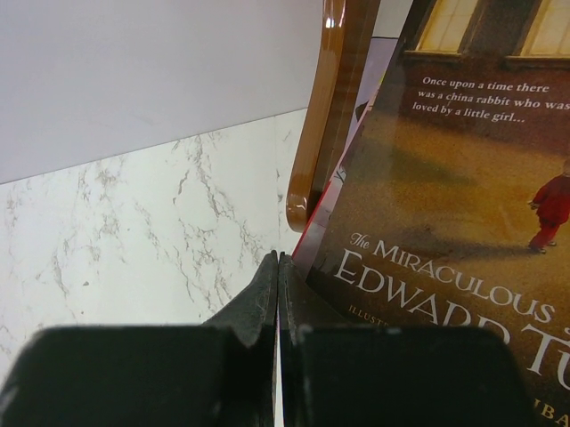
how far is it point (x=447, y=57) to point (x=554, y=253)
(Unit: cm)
7.1 centimetres

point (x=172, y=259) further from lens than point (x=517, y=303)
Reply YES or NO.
YES

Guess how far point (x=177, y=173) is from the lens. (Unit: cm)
42.0 centimetres

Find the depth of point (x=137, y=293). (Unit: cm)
42.3 centimetres

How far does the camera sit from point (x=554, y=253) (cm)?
9.1 centimetres

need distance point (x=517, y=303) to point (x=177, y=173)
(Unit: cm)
38.7 centimetres

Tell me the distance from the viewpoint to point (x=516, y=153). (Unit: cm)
10.1 centimetres

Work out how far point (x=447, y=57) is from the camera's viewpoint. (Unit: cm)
11.8 centimetres

